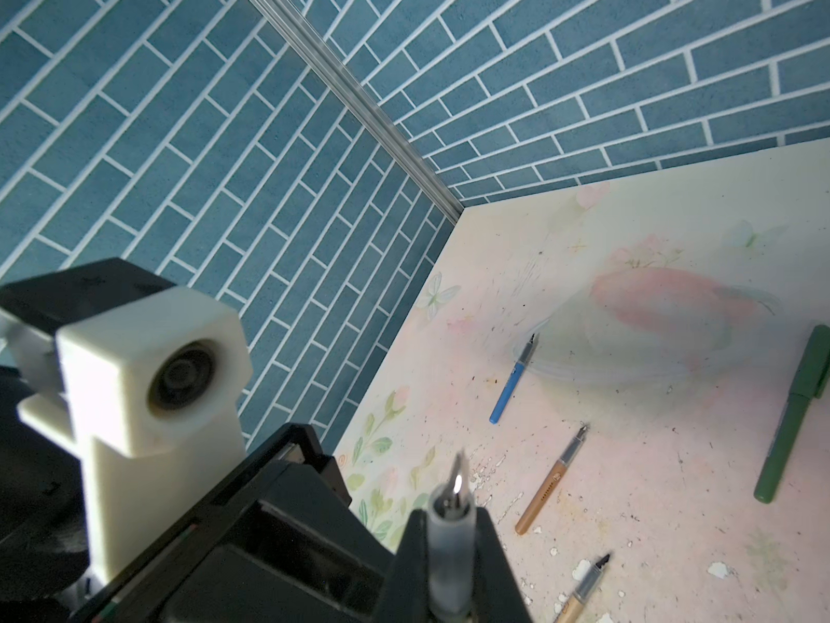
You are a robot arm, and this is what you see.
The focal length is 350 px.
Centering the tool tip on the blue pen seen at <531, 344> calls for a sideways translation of 0.120 m to the right.
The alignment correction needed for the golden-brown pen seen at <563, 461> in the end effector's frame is 0.124 m to the right and 0.193 m down.
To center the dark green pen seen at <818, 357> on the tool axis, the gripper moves 0.290 m to the right and 0.053 m down.
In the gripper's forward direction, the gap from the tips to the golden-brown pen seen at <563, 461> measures 0.203 m.
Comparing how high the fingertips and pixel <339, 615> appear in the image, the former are higher.
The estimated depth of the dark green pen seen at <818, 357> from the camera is 0.269 m.
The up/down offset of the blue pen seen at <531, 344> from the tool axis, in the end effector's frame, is 0.143 m down.
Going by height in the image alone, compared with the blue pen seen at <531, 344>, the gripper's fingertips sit lower.
